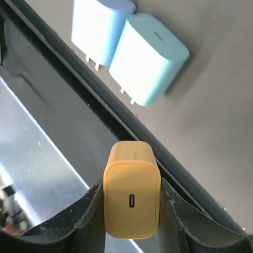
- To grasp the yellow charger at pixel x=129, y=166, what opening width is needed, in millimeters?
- 27 mm
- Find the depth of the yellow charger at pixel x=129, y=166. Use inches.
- 4.6 in
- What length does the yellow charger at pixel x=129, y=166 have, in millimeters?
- 55 mm
